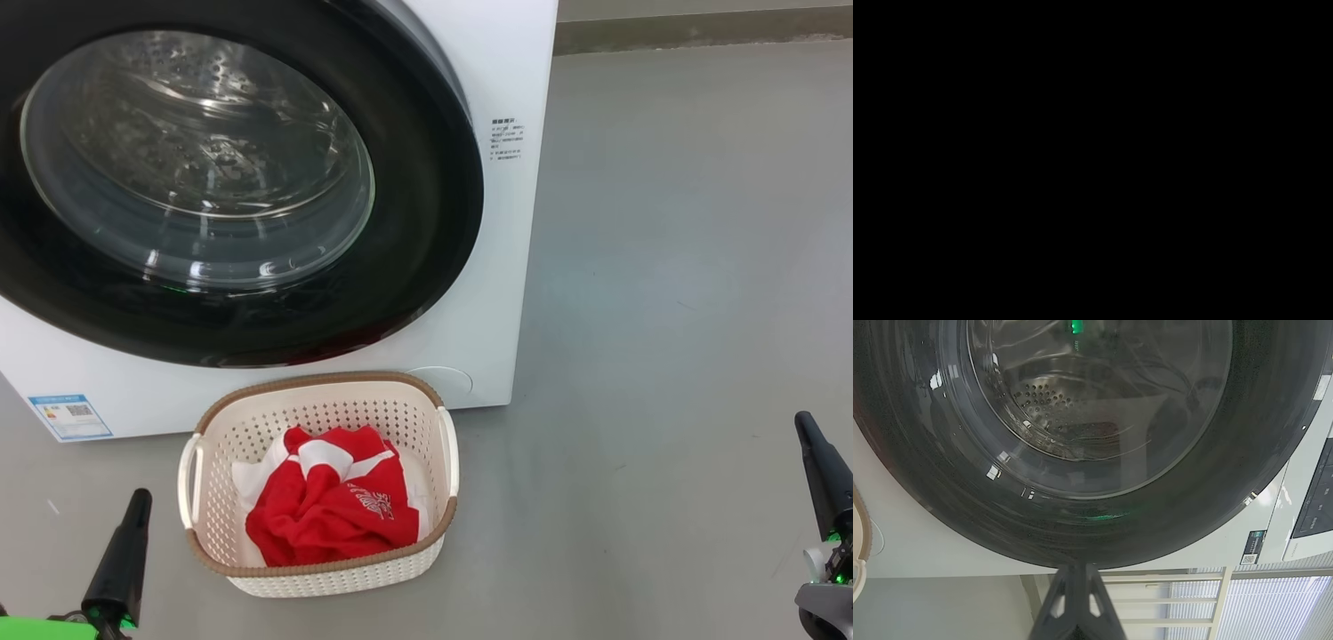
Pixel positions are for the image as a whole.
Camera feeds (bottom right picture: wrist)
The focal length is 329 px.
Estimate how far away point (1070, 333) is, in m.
0.35
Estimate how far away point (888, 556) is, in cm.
52.4
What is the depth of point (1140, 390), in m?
0.36
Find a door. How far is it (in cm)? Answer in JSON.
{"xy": [1077, 520], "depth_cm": 41.1}
